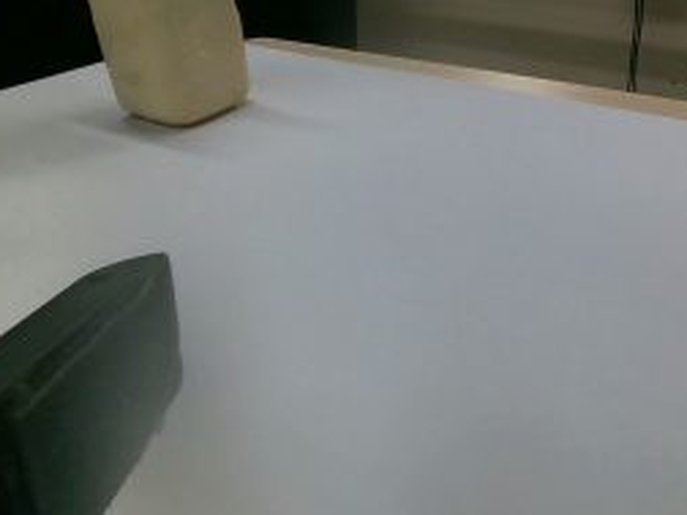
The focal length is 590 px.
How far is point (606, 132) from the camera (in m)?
0.394
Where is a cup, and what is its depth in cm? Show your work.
Location: (167, 36)
Edges: (101, 50), (241, 25)
Span in pixels = √((241 - 101)² + (50 - 25)²) = 142 px
Real span ≈ 9.9 cm
Depth = focal length · real span / span in pixels = 590 · 9.9 / 142 = 41.1 cm
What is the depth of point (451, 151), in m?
0.379
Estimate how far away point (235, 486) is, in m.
0.179
